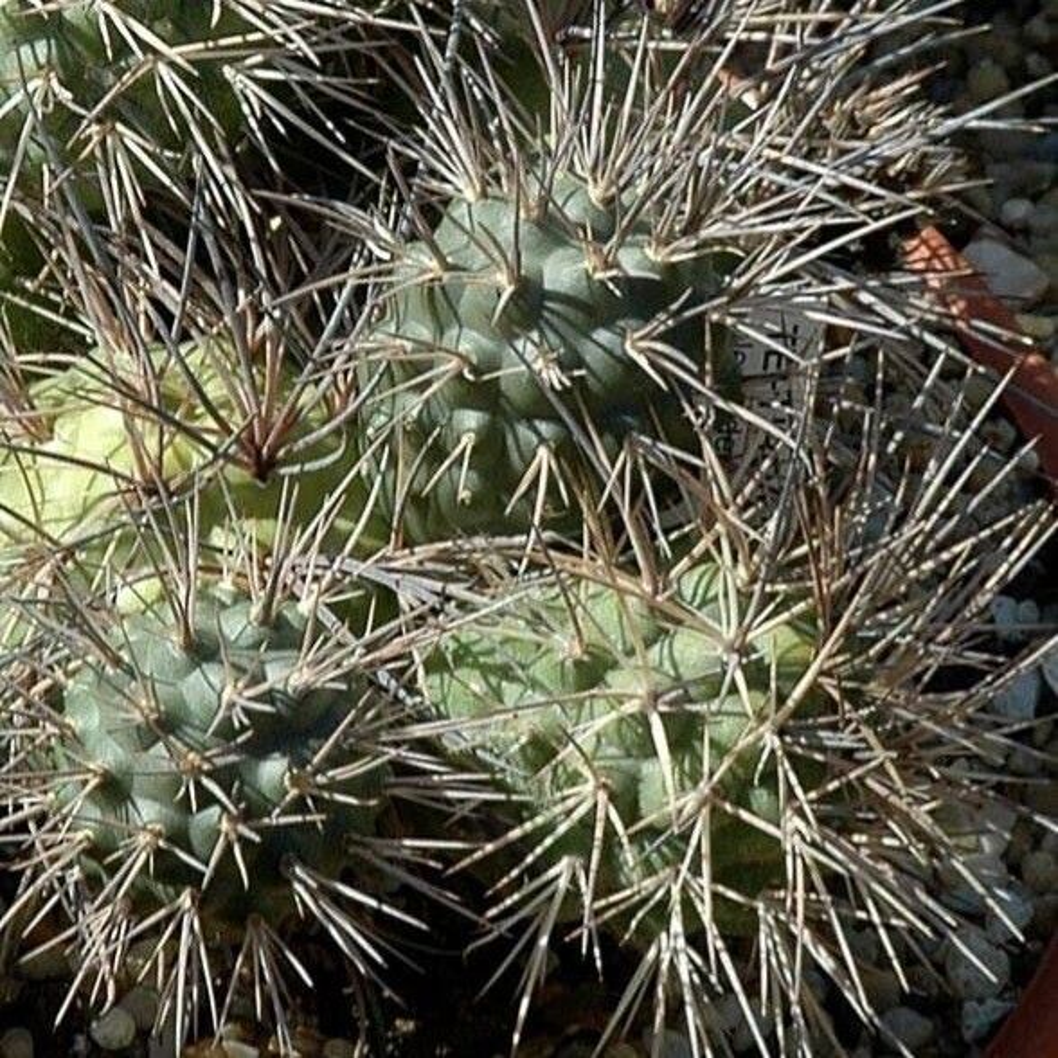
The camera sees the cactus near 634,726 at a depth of 0.480 m.
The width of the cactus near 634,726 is 0.052 m.
